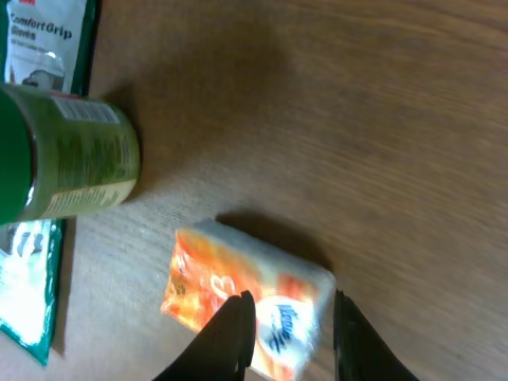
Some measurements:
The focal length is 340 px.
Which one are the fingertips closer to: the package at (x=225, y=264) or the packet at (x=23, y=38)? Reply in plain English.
In the comparison of the package at (x=225, y=264) and the packet at (x=23, y=38), the gripper's nearest is the package.
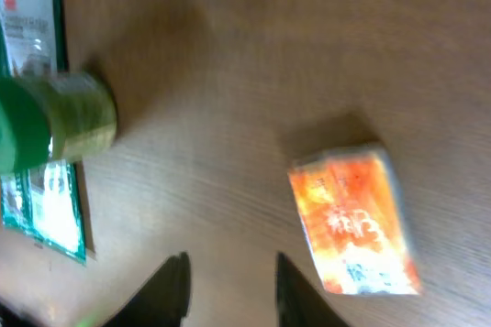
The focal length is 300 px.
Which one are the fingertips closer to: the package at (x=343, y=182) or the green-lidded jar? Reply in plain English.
In the comparison of the package at (x=343, y=182) and the green-lidded jar, the gripper's nearest is the package.
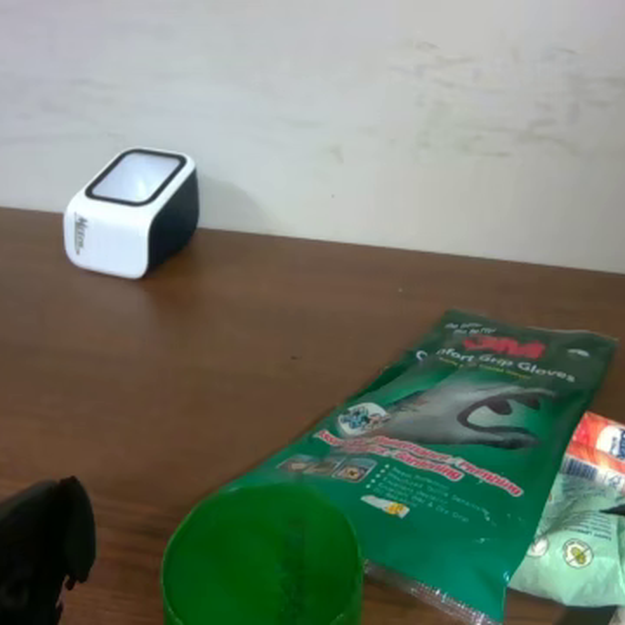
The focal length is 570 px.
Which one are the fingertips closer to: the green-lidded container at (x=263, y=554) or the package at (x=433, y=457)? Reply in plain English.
In the comparison of the green-lidded container and the package at (x=433, y=457), the gripper's nearest is the green-lidded container.
